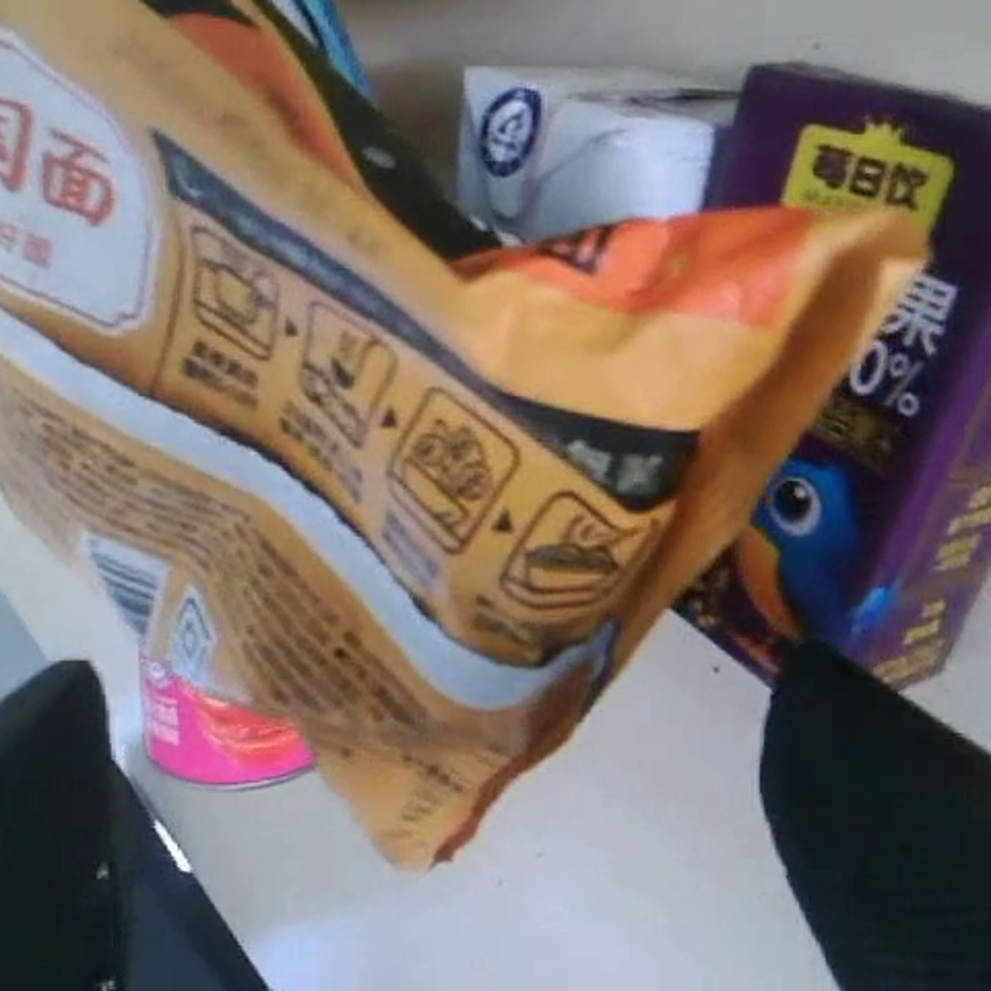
**Question:** Give the along-axis distance from the fingertip plane to the dark purple carton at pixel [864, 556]. (Unit: centimetres)
**Answer:** 2.5 centimetres

**Question:** What is the two-direction offset between the gripper axis and the dark purple carton? (Unit: centimetres)
**Answer:** Right: 6.0 centimetres / up: 0.9 centimetres

